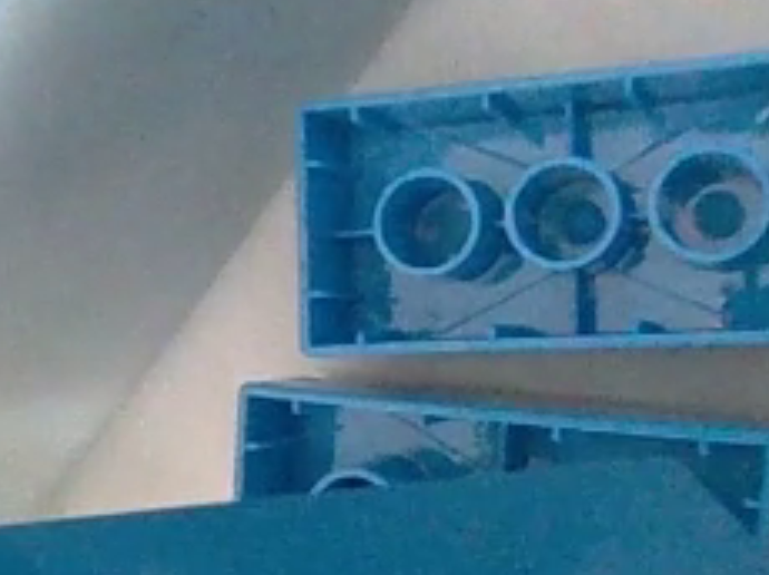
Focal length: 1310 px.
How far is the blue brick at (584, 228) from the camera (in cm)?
15.0
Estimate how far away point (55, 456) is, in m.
0.192
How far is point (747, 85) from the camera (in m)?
0.142
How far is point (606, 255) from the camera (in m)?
0.148
